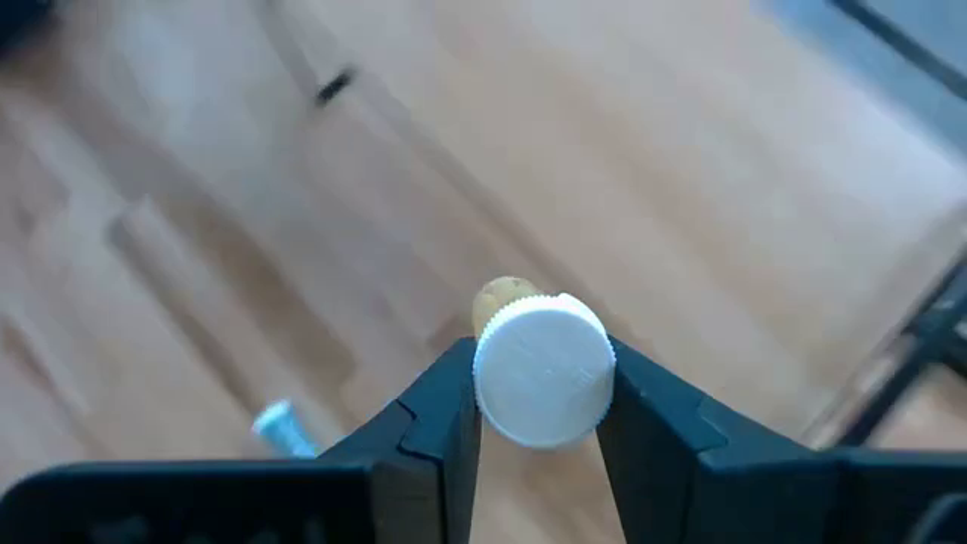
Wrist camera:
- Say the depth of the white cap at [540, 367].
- 8.5 centimeters
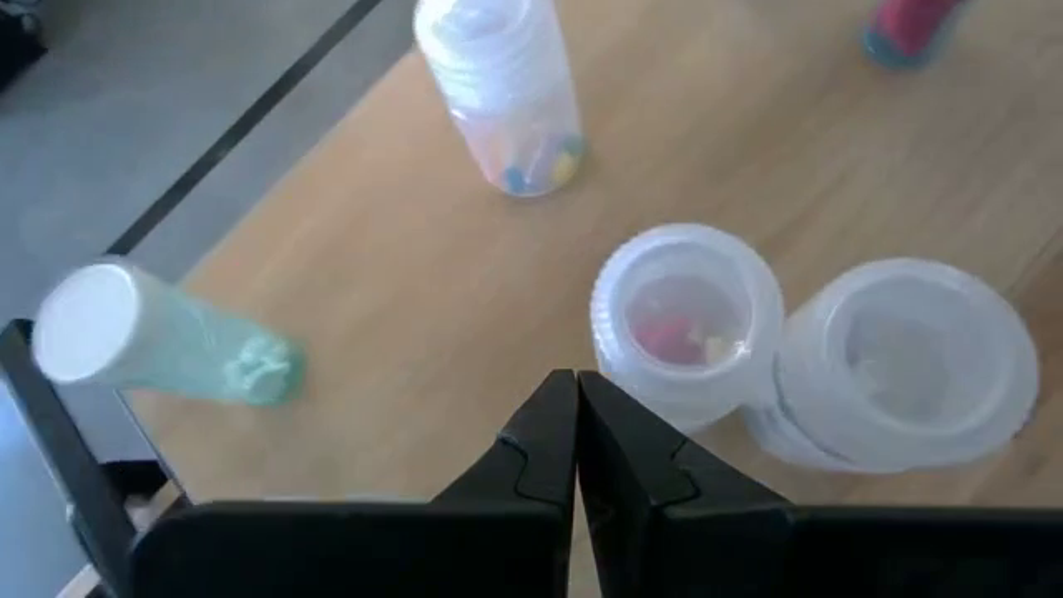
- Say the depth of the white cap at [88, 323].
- 11.4 centimeters
